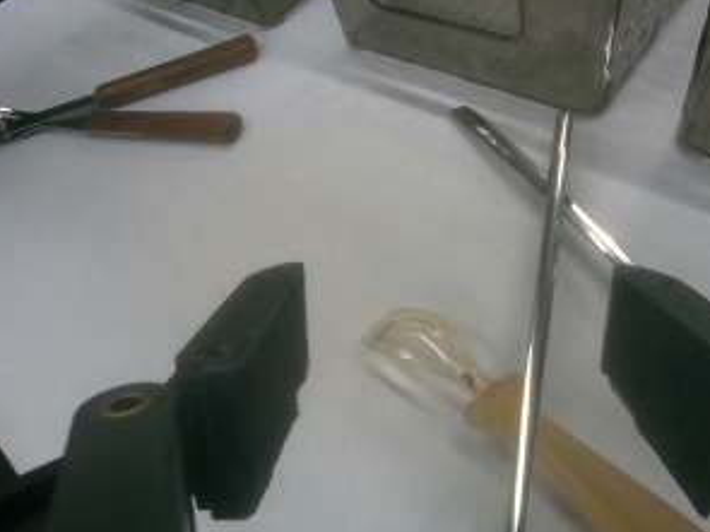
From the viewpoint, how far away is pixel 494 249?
195mm

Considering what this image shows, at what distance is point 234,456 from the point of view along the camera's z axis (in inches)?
2.79

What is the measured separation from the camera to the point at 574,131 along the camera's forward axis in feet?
0.70

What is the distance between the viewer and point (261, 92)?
291mm

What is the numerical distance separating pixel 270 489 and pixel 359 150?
0.15 meters

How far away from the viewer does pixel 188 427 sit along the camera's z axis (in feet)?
0.23

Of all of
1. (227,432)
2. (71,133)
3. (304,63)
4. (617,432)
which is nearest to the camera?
(227,432)

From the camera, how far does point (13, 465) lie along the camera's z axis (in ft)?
0.68

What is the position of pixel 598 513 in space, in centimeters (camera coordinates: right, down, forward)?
(6.5, 6.7, 13.4)

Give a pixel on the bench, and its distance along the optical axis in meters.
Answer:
(140, 251), 0.249 meters

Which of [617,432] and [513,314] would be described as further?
[513,314]

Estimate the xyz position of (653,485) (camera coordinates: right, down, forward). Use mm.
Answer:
(84, 62, 139)

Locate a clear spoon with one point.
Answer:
(429, 345)

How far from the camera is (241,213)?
24.4 cm

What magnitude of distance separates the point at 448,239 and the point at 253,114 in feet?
0.45

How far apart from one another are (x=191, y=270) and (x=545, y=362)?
0.495 ft

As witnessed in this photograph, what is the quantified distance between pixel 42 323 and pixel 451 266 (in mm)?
180

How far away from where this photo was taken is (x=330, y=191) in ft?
0.77

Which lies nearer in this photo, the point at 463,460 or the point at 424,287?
the point at 463,460
